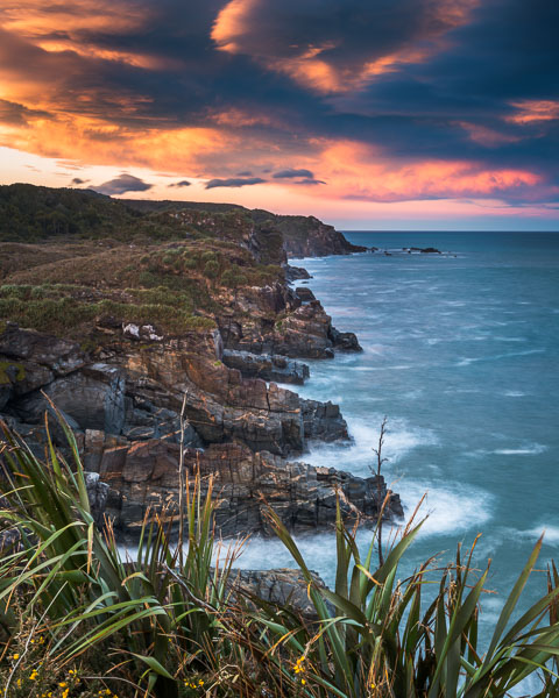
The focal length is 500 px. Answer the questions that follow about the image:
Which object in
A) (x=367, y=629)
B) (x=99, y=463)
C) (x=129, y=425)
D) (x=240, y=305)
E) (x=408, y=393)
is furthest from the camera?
(x=240, y=305)

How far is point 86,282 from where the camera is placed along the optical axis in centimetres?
3628

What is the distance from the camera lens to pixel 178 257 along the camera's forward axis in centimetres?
4434

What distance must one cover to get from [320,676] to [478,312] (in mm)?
67669

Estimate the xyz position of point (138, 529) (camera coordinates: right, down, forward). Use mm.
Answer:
(-4414, 5649, 15727)

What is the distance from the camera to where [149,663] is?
261cm

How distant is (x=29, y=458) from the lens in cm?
318

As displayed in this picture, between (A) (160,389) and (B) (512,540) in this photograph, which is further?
(A) (160,389)

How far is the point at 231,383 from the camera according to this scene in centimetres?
2398

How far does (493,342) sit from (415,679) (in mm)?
49718

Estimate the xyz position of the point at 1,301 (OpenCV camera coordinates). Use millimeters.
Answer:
(-14799, -2513, 26859)

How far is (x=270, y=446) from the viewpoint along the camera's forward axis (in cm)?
2138

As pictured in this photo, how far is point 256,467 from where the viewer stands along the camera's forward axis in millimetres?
17594

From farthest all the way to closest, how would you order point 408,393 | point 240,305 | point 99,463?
point 240,305 > point 408,393 > point 99,463

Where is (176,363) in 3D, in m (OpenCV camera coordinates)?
(-5.02, 0.71, 24.53)

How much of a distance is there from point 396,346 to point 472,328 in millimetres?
13352

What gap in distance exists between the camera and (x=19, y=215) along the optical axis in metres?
62.6

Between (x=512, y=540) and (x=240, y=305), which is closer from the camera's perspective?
(x=512, y=540)

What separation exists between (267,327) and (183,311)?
40.3 feet

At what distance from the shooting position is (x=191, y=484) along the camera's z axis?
16359 millimetres

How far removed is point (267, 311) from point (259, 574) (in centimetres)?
3267

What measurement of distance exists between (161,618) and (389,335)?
4955 centimetres

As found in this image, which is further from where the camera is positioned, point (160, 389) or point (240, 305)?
point (240, 305)
